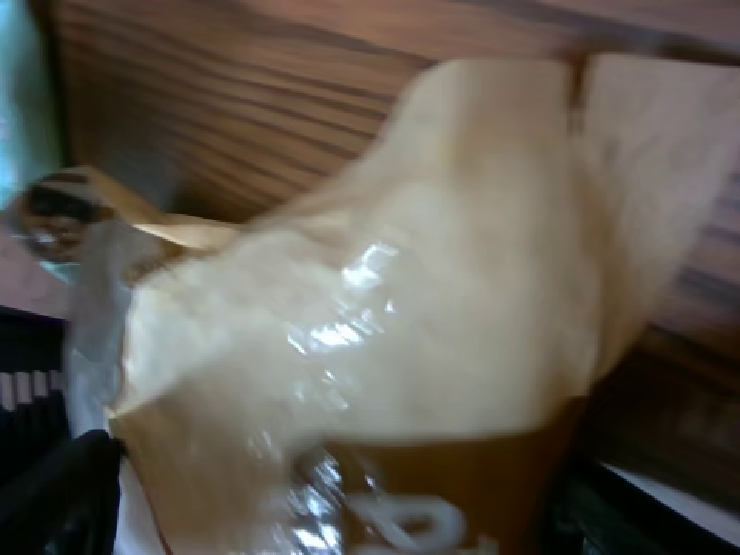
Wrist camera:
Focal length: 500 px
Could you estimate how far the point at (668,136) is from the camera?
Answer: 7.6 centimeters.
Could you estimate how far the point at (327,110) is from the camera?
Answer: 11.1 centimeters.
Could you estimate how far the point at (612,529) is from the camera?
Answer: 7.0 centimeters.
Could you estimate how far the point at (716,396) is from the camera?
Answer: 8.4 centimeters.
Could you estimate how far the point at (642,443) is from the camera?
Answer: 9.3 centimeters.
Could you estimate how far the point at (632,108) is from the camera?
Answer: 7.7 centimeters.
